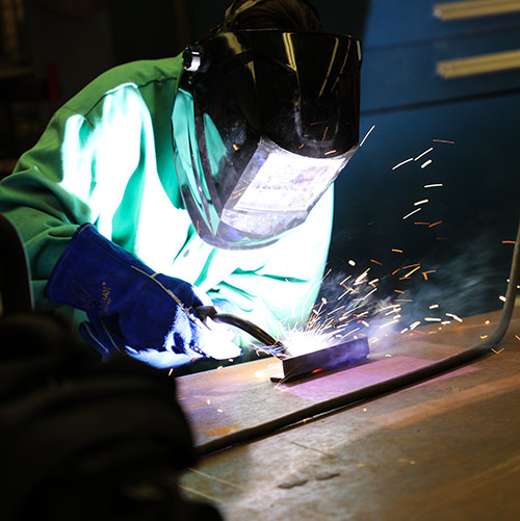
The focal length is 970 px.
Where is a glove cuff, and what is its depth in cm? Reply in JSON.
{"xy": [88, 269], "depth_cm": 127.1}
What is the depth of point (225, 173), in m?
1.320
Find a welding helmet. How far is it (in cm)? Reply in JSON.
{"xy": [262, 130], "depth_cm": 125.3}
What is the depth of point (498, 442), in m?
0.948
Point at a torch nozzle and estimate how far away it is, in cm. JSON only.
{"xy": [247, 328], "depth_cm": 127.4}
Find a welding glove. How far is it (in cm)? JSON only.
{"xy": [133, 305], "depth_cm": 126.3}
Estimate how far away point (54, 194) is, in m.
1.386
